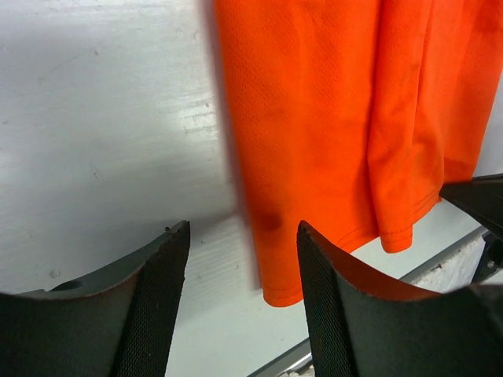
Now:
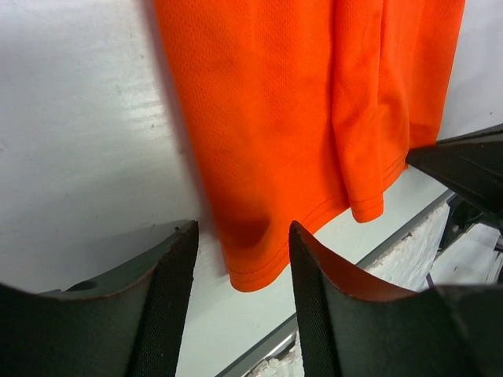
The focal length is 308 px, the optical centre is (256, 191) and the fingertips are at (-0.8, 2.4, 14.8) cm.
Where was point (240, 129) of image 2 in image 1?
[284, 167]
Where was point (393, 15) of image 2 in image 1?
[432, 65]
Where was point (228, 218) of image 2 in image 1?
[265, 236]
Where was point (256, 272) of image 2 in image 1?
[288, 290]
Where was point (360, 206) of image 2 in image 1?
[389, 238]
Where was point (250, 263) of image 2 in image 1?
[283, 281]
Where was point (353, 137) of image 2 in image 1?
[386, 173]
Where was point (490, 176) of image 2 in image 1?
out of view
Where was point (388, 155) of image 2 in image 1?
[420, 189]
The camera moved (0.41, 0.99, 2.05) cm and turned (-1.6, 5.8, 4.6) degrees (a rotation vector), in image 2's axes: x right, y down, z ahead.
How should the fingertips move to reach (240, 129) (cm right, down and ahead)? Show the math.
Match in image 1: (284, 167)
Lens distortion: small
Without the rotation = (284, 167) rotated by (1.6, -5.8, -4.6) degrees = (250, 158)
Disparity in y = 158 - 129 = 29 px
Pixels from centre = 158 - 191 = -33 px
Depth = (focal length × move down - pixels from centre × move ahead) / disparity = (308 × 0.99 - (-33) × 2.05) / 29 = (304.92 - (-67.65)) / 29 = 372.57 / 29 = 12.8 cm
Right of the camera = (x - centre x) × depth / focal length = (240 - 256) × 12.8 / 308 = -0.7 cm
Down from the camera = (y - centre y) × depth / focal length = (129 - 191) × 12.8 / 308 = -2.6 cm
Offset = (right, down, depth) - fingertips = (-0.7, -2.6, 12.8) - (-0.8, 2.4, 14.8) = (0.1, -5.0, -2.0) cm
Between the fingers? no
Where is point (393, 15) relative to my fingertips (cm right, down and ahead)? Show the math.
Match in image 1: (432, 65)
Lens distortion: small
Without the rotation = (432, 65) rotated by (1.6, -5.8, -4.6) degrees = (384, 49)
Disparity in y = 49 - 15 = 34 px
Pixels from centre = 49 - 191 = -142 px
Depth = (focal length × move down - pixels from centre × move ahead) / disparity = (308 × 0.99 - (-142) × 2.05) / 34 = (304.92 - (-291.1)) / 34 = 596.02 / 34 = 17.5 cm
Right of the camera ≈ 7.9 cm
Down from the camera ≈ -10.2 cm
Offset = (right, down, depth) - fingertips = (7.9, -10.2, 17.5) - (-0.8, 2.4, 14.8) = (8.7, -12.6, 2.7) cm
Between the fingers? no
